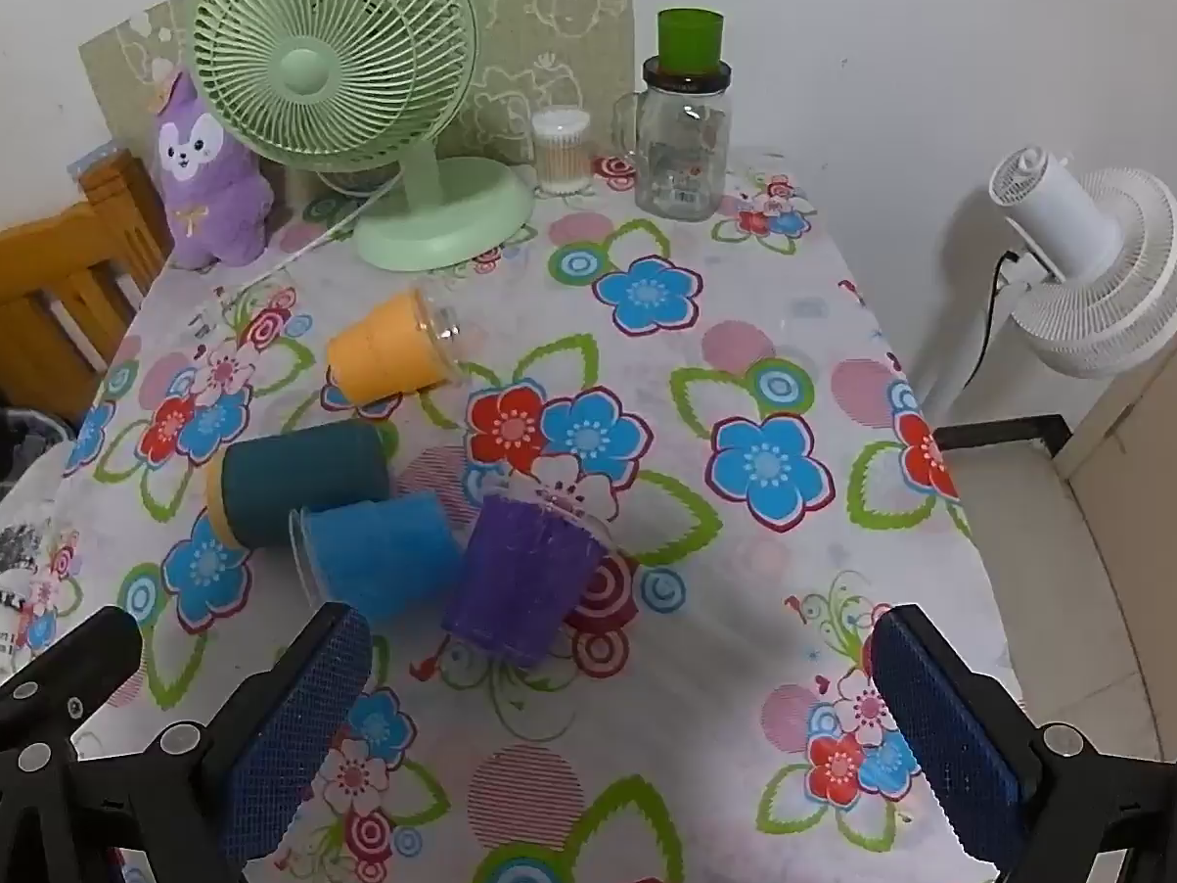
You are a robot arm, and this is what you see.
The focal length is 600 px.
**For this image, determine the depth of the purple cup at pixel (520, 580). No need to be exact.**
0.27m

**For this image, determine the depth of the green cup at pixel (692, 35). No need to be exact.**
0.39m

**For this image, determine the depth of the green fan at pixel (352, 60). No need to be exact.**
0.30m

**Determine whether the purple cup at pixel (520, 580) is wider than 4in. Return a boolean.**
false

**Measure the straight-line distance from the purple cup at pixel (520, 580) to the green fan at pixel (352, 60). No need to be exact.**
0.33m

